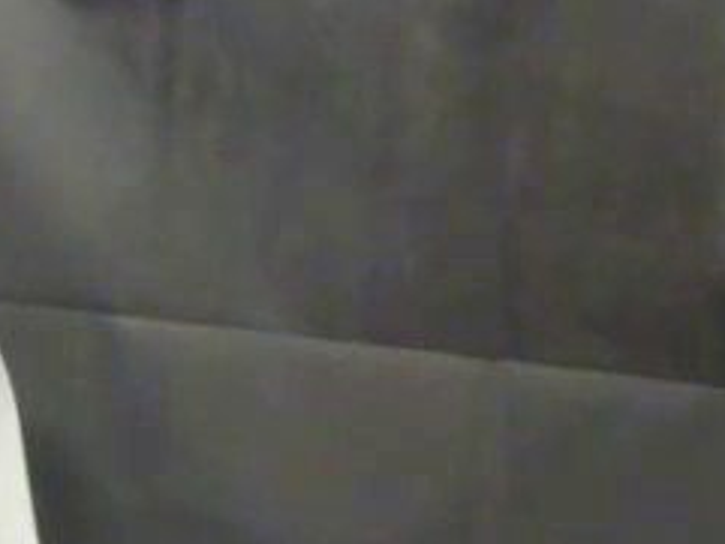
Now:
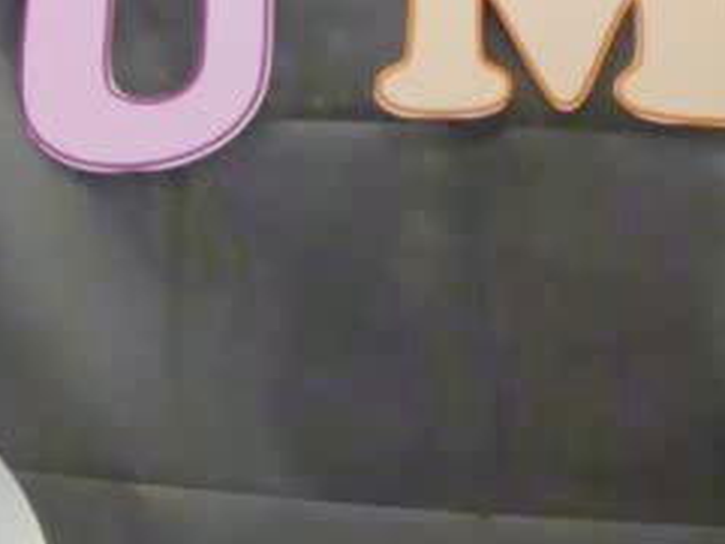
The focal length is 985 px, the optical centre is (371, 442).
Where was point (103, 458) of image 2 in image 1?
[77, 286]
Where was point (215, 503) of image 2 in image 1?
[195, 345]
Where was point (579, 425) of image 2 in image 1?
[595, 274]
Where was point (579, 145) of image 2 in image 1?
out of view
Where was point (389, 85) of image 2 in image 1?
out of view
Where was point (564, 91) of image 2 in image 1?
out of view
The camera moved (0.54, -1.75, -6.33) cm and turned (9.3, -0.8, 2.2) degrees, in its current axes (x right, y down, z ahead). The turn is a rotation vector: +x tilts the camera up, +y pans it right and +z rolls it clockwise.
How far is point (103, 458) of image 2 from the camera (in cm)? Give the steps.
In image 1: (77, 286)
Lens distortion: too large to triangulate
Depth by eye ≈ 84.7 cm
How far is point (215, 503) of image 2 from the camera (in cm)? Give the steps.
In image 1: (195, 345)
Lens distortion: too large to triangulate
Depth by eye ≈ 83.7 cm
